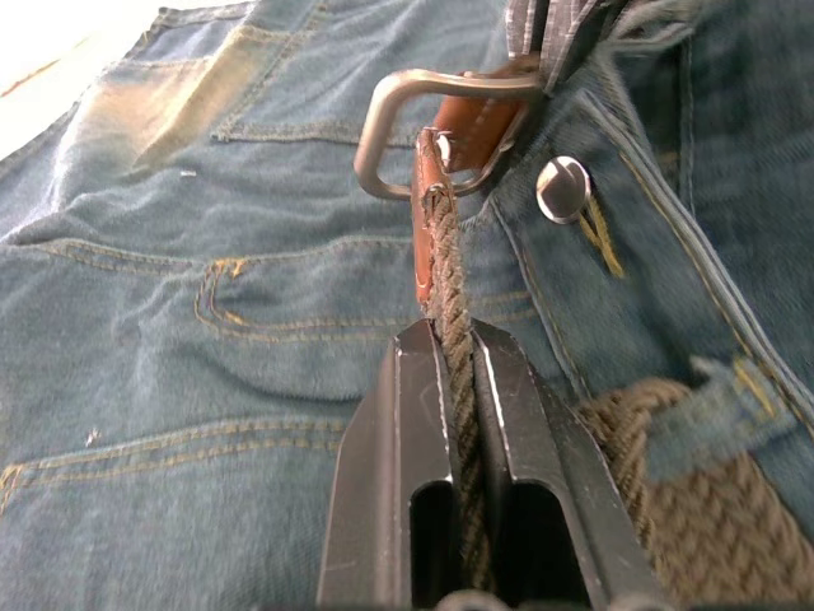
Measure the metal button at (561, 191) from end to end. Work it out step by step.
Actual span: about 1.6 cm
Edges: (545, 217), (580, 163)
Apparent span = sqrt((580 - 545)^2 + (217 - 163)^2) = 64 px
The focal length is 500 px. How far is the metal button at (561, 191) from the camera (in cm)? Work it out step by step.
Distance = focal length * actual span / apparent span = 500 * 1.6 / 64 = 12.5 cm
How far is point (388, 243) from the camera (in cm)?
17.4
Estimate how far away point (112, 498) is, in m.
0.16
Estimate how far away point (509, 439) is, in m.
0.06
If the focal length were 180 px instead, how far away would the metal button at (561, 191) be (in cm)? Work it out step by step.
Distance = focal length * actual span / apparent span = 180 * 1.6 / 64 = 4.5 cm
